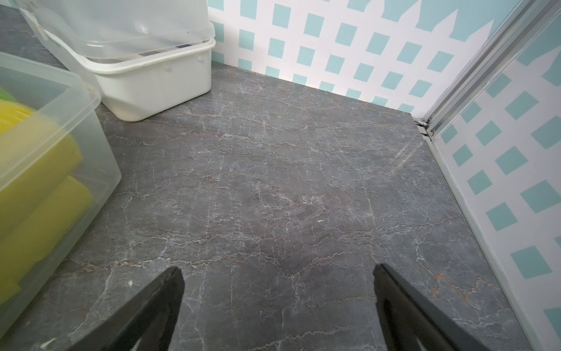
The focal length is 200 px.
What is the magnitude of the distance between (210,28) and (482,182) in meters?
0.462

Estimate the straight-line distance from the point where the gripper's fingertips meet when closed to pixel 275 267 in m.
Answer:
0.088

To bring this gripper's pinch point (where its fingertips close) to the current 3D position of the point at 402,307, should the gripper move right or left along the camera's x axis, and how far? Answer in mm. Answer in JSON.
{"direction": "right", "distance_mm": 43}

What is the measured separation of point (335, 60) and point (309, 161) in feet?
0.817

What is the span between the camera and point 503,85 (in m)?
0.306

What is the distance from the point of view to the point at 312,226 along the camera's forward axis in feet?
0.686

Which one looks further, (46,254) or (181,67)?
(181,67)

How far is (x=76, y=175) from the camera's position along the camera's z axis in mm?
144

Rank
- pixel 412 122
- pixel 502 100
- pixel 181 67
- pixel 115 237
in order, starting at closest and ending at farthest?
pixel 115 237 < pixel 181 67 < pixel 502 100 < pixel 412 122

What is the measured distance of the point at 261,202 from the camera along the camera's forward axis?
0.707 feet

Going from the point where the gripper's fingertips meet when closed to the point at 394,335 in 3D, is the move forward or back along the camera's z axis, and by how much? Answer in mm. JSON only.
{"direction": "back", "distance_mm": 18}

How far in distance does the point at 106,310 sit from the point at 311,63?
1.480 ft

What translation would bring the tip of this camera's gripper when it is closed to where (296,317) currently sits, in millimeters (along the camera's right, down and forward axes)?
(15, 60, 62)

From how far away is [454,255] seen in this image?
222 millimetres

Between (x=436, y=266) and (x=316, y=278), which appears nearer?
(x=316, y=278)

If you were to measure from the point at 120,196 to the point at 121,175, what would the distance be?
0.070 ft

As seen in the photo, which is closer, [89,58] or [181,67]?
[89,58]

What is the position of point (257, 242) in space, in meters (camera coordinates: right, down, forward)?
(-0.018, 0.064, 0.188)

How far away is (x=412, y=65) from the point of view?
38.5 centimetres

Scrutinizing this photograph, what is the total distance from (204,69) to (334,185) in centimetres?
23.7

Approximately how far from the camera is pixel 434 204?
0.265 meters

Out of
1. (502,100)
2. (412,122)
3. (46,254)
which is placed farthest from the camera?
(412,122)

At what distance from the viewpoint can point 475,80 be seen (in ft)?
1.151

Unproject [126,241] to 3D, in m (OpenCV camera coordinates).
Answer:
(-0.128, 0.057, 0.168)

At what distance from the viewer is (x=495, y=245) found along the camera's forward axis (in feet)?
0.905

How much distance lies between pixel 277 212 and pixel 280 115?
0.555 ft

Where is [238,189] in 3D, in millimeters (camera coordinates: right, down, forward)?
(-42, 20, 221)
